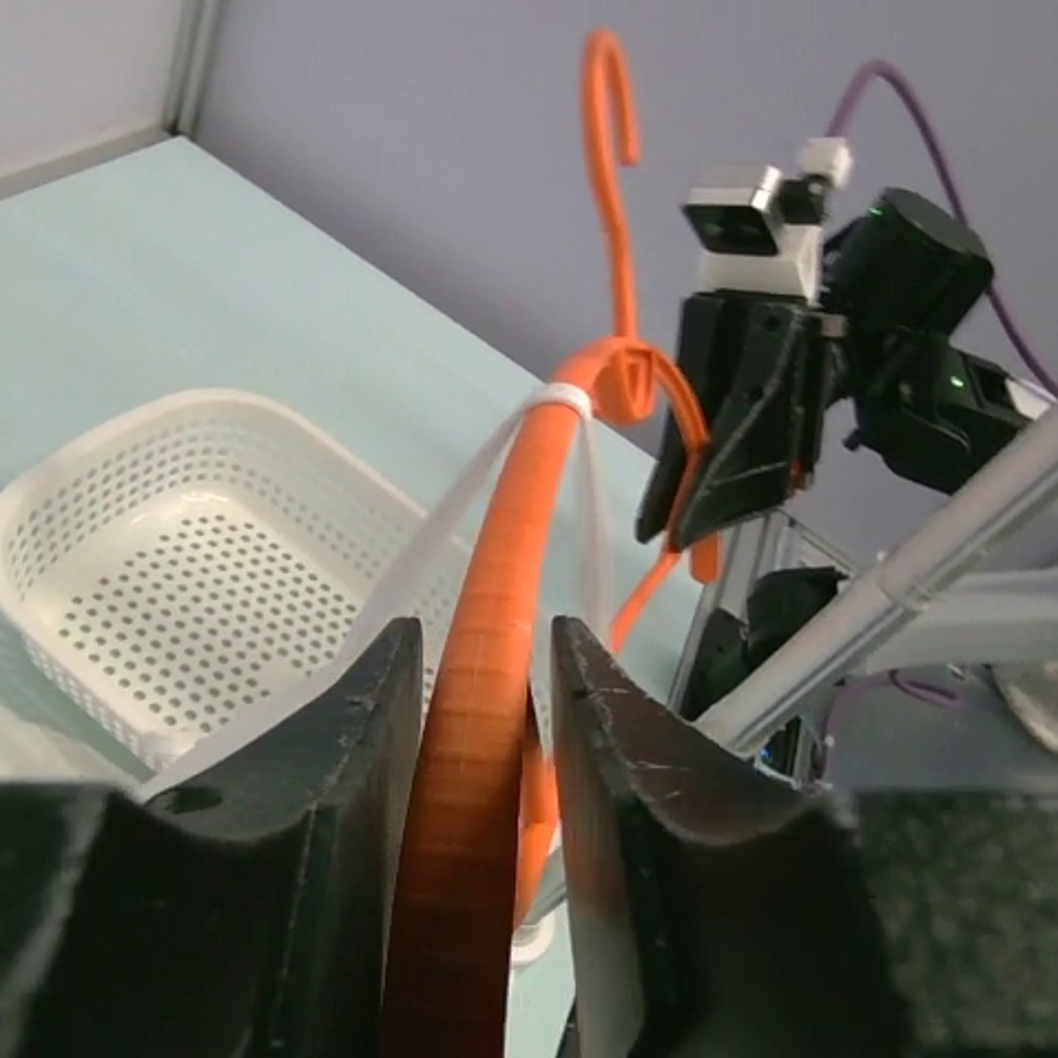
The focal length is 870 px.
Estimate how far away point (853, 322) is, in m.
0.44
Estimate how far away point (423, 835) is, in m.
0.10
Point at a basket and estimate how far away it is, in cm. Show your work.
Position in the image: (189, 558)
Edges: (115, 419), (293, 686)
Size in pixels = √((293 − 115)² + (686 − 419)²) = 321 px
Real size ≈ 20.1 cm
Distance = focal length × real size ÷ size in pixels = 870 × 20.1 ÷ 321 = 54.5 cm
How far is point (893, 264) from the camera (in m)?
0.41
